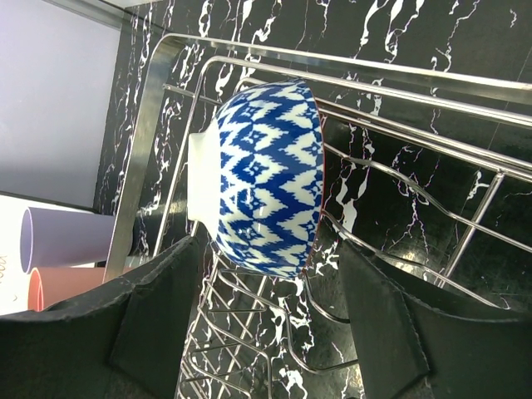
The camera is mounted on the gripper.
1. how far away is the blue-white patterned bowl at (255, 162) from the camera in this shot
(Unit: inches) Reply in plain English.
Around 5.6 in.
